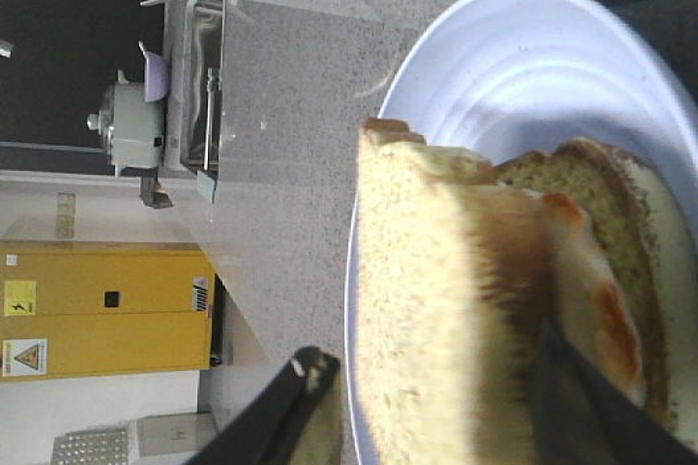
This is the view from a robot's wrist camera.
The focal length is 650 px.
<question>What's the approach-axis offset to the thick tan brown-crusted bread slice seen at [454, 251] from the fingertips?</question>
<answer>1.2 inches</answer>
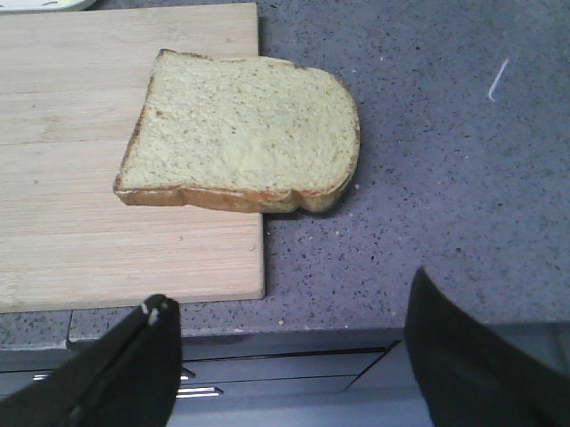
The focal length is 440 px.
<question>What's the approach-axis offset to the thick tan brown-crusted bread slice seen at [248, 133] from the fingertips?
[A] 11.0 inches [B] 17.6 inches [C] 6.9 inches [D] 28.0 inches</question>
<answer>[C]</answer>
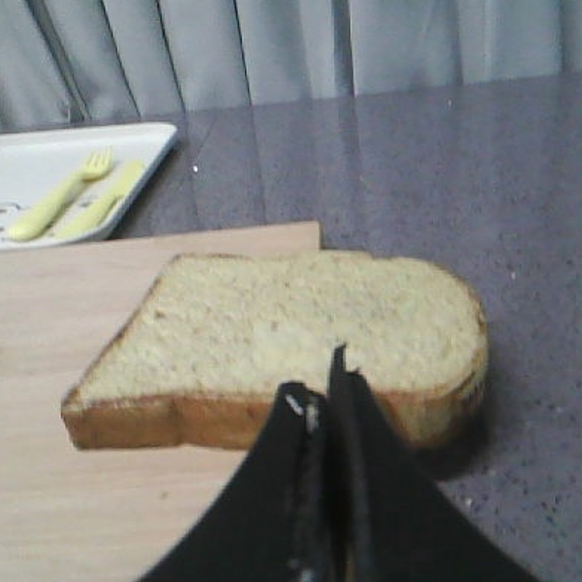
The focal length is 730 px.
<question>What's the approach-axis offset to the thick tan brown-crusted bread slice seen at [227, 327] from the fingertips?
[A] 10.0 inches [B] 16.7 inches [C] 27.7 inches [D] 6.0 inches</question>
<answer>[D]</answer>
